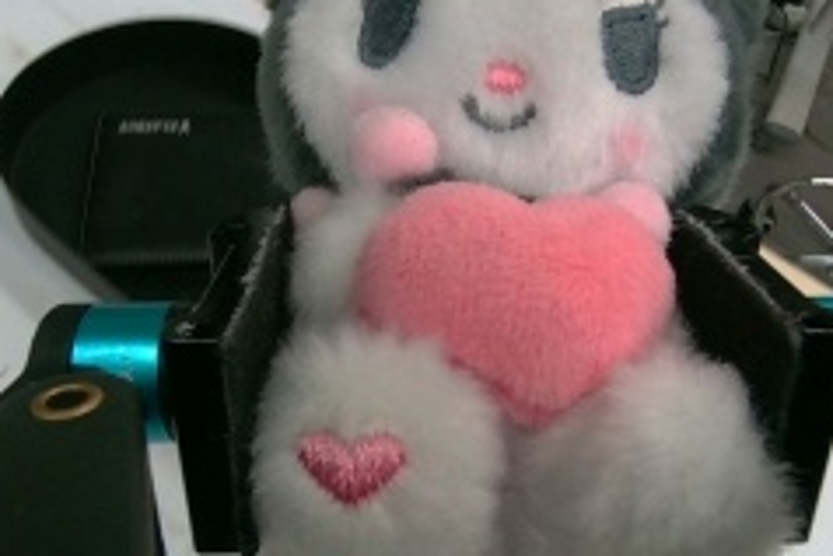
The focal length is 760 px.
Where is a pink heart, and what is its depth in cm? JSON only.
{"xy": [533, 281], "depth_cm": 8.3}
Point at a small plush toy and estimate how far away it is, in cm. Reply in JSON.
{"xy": [523, 487], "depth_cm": 8.3}
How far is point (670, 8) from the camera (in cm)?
10.1
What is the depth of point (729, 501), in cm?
7.8
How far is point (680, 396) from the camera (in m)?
0.082
